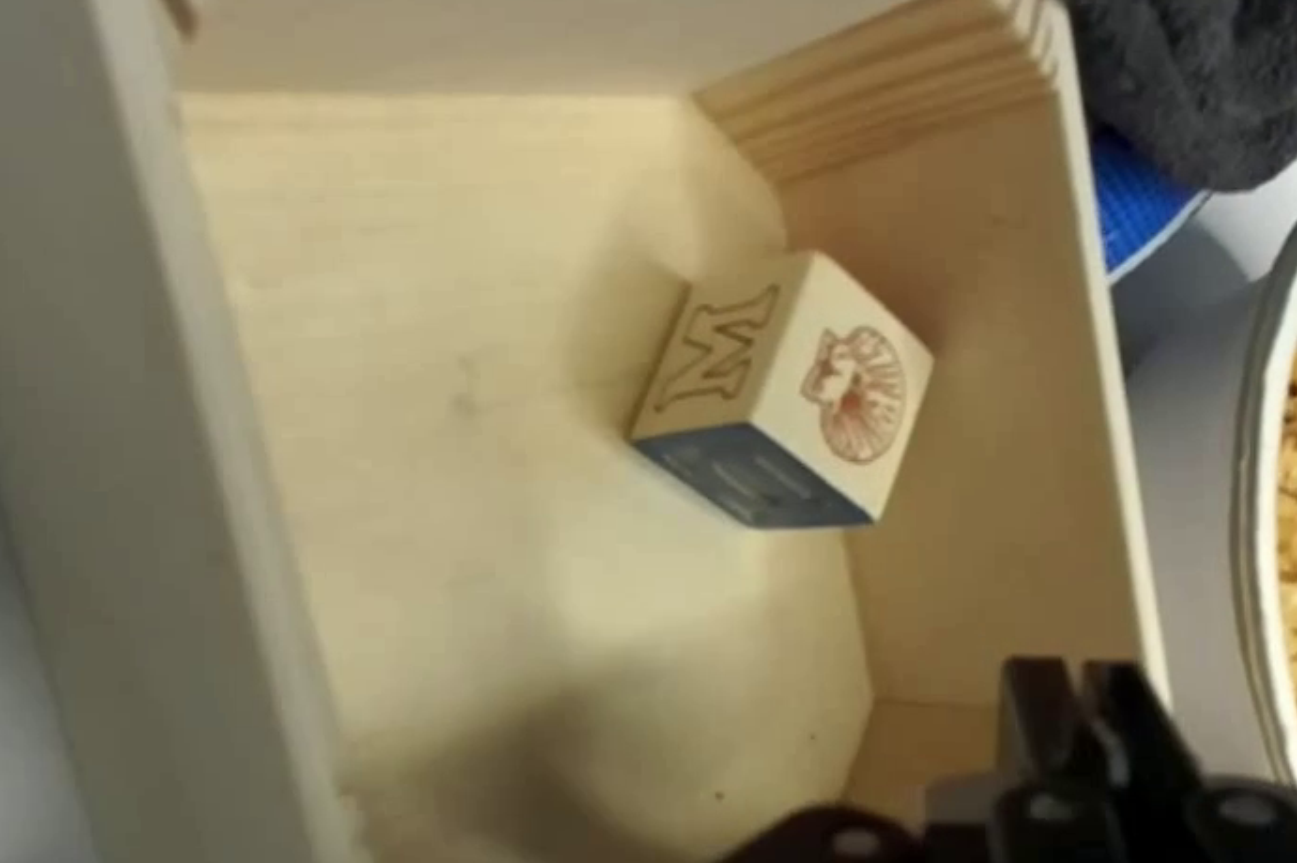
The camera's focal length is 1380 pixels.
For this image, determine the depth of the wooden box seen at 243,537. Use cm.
11.3

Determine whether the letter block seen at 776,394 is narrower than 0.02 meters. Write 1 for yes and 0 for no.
0

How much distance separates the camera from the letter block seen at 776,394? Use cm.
19.3

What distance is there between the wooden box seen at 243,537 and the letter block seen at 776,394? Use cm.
9.3

